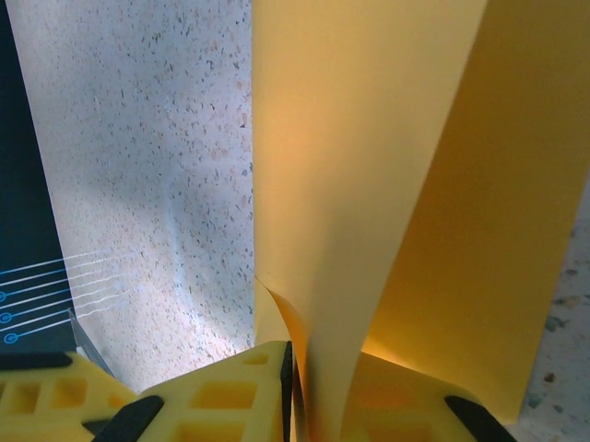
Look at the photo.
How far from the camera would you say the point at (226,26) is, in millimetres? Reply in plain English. Looking through the camera, the point at (226,26) is about 126 mm away.
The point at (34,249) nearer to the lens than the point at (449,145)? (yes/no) No
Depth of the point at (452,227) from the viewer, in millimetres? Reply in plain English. Looking through the camera, the point at (452,227) is about 79 mm away.
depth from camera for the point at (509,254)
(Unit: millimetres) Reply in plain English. In this image, the depth of the point at (509,254) is roughly 72 mm.
